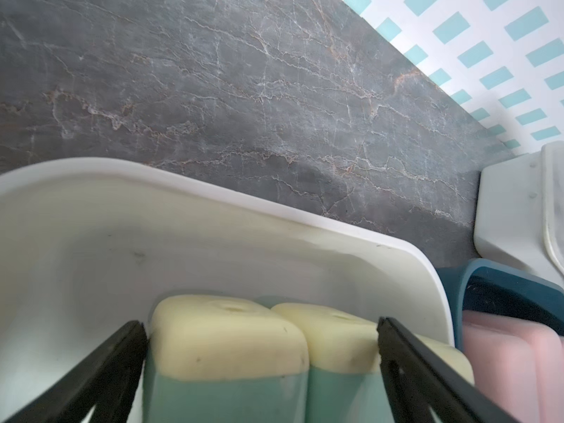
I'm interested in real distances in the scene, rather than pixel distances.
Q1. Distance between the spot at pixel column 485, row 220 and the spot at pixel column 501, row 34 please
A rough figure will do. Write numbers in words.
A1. twenty-two centimetres

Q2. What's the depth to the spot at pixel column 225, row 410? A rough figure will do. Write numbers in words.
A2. seven centimetres

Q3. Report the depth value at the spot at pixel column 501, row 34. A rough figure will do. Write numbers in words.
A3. thirty-two centimetres

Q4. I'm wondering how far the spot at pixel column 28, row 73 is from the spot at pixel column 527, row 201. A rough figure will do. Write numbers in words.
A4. forty-seven centimetres

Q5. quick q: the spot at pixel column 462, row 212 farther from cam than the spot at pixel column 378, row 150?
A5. yes

